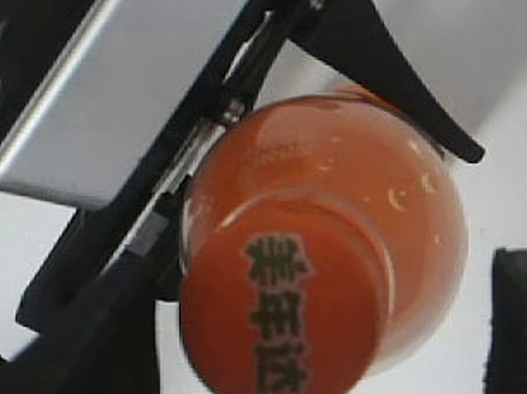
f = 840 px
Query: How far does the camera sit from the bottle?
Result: 117 mm
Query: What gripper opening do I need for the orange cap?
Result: 30 mm
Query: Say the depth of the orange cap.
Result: 115 mm
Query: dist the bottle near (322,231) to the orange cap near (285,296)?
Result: 10 mm
